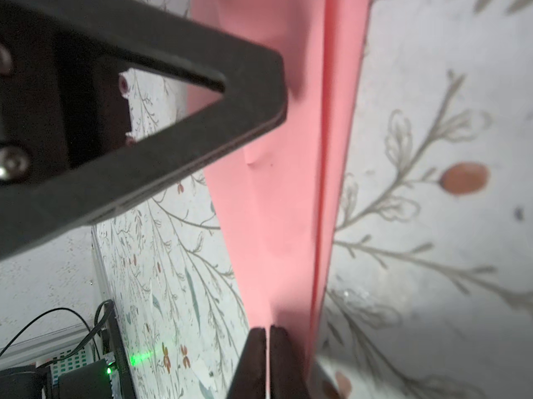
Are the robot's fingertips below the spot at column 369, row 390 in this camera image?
No.
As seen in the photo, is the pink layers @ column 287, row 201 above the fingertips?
Yes.
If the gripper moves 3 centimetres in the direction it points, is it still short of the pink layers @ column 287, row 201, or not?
No
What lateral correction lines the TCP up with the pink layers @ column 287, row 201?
Approximately 0.7 centimetres right.
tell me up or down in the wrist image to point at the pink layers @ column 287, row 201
Camera frame says up.
